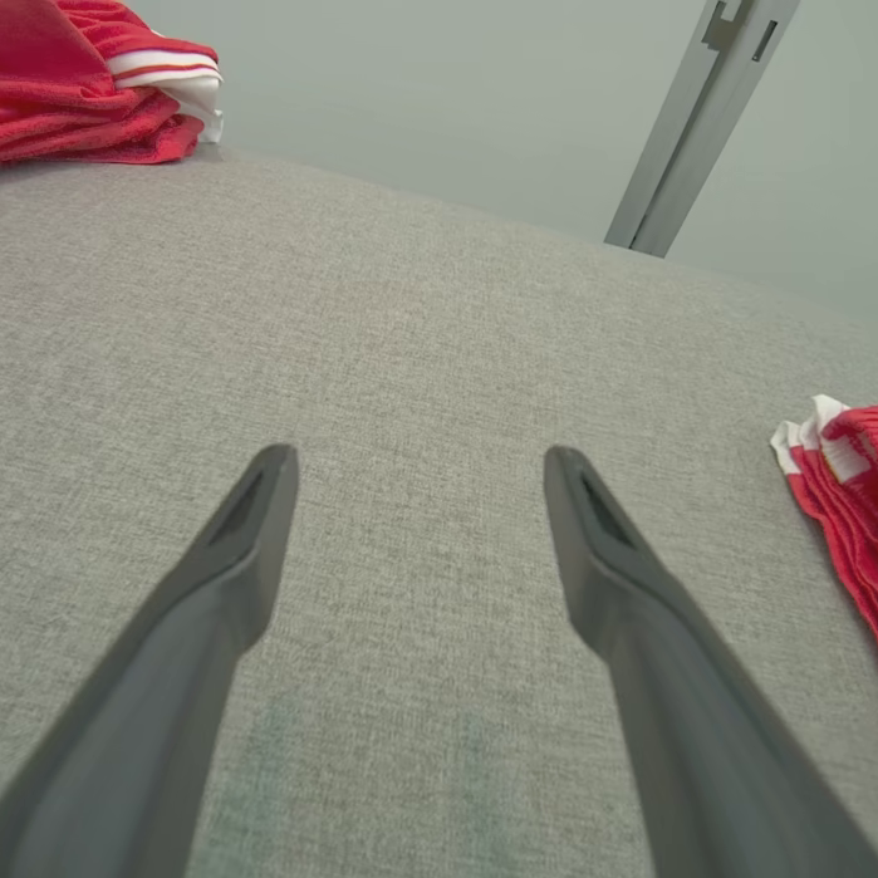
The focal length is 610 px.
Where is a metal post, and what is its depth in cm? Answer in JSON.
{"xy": [691, 127], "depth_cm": 61.7}
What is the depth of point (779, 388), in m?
0.288
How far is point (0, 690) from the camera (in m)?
0.136
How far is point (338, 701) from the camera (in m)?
0.149
